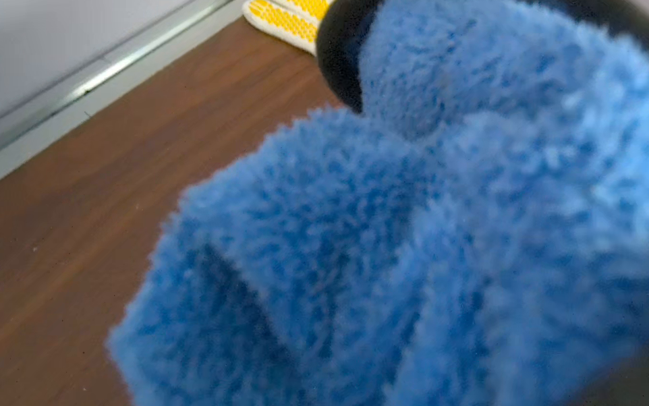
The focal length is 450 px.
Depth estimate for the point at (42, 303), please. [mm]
304
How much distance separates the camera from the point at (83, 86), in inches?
14.0
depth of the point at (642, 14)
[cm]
5.5
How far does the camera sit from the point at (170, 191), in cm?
33.1
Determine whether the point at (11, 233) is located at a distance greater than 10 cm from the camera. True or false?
True
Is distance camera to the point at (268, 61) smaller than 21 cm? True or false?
False
